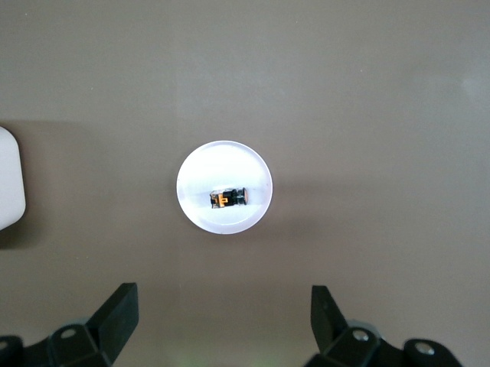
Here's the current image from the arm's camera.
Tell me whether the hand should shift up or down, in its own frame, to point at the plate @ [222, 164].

up

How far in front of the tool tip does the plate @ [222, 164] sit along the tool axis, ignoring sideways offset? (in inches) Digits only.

17.0

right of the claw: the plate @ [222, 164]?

no

